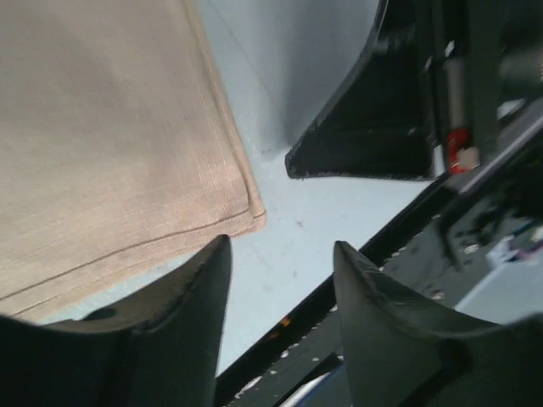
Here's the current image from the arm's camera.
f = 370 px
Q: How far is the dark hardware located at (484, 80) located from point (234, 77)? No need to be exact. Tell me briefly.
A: Best guess: 0.12 meters.
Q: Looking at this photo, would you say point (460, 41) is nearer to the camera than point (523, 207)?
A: Yes
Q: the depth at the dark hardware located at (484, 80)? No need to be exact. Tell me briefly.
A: About 0.13 meters from the camera.
